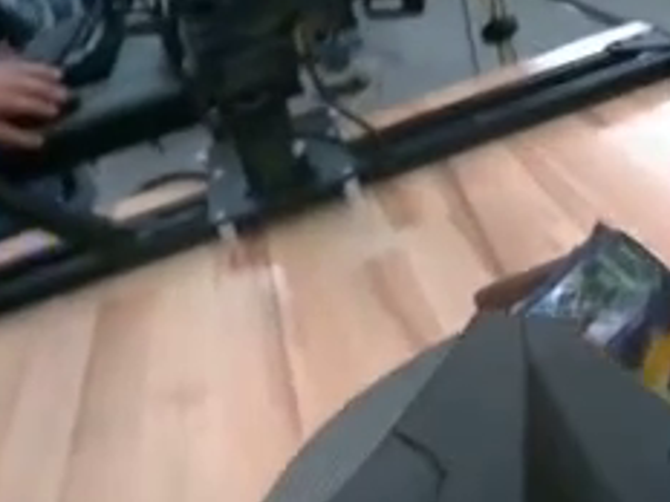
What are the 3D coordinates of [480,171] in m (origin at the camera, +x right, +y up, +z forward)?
(0.118, 0.064, 0.742)

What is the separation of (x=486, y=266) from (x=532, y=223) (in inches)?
2.23

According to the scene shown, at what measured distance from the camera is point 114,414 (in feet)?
1.962

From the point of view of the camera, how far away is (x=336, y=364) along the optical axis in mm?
563

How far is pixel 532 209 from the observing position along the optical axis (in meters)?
0.657

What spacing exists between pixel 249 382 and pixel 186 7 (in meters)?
0.224

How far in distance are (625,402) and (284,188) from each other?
70.9cm

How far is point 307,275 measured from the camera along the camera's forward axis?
67.9 cm

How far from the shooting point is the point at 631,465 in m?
0.068

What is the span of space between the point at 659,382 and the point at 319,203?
45.9cm

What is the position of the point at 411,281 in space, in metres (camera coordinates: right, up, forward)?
(0.052, -0.019, 0.621)

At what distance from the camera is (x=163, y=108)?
3.482 feet

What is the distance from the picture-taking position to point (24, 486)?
56.0cm

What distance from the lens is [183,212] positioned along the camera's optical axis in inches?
32.40

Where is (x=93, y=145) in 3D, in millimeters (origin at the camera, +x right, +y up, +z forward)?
(-264, 119, 1065)

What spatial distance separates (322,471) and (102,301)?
33.6 centimetres

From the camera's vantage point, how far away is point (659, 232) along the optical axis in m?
0.573
